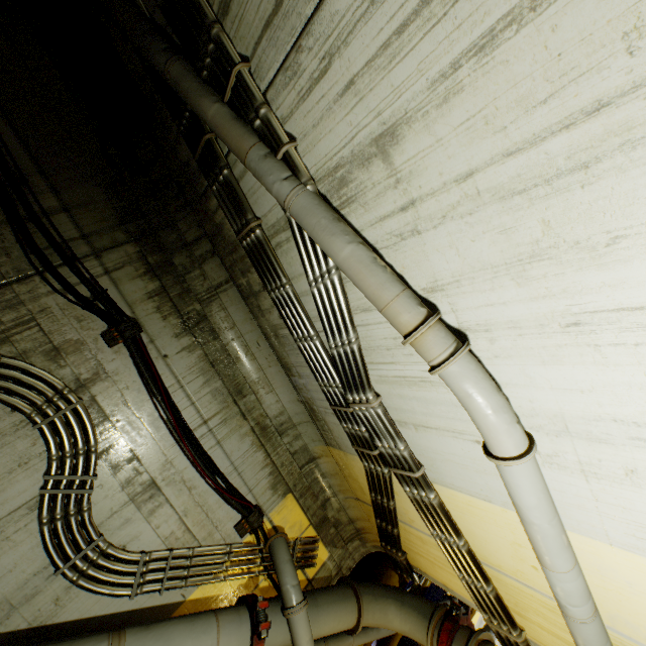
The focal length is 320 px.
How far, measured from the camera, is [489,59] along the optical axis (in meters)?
1.37

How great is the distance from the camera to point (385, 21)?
1.57 m

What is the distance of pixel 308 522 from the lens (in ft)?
16.4

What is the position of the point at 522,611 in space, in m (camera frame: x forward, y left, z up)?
(3.33, -2.06, -2.97)

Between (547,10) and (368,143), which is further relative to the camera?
(368,143)

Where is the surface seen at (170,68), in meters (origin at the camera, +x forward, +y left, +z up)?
(2.51, 1.19, 1.98)

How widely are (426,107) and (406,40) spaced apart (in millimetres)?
303

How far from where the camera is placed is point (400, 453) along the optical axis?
10.6ft

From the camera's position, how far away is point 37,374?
333 cm

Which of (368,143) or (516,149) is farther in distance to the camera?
(368,143)

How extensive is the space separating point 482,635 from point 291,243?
17.2ft

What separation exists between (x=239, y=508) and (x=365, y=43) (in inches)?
195

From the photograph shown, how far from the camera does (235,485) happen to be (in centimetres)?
443

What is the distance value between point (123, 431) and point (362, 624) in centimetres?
420

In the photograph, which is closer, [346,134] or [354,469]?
[346,134]

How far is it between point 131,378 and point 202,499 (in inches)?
70.8

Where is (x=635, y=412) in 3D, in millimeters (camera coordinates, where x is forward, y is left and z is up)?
(1653, -1599, -457)

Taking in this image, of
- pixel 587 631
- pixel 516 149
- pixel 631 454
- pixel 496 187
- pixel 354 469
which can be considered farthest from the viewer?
pixel 354 469

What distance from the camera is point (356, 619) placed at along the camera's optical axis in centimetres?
444

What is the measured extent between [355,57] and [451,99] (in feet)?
2.01

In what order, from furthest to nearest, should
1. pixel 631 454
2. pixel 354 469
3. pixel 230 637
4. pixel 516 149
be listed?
pixel 354 469 > pixel 230 637 > pixel 631 454 > pixel 516 149

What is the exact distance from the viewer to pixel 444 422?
2.72 metres

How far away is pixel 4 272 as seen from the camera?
3.33 meters
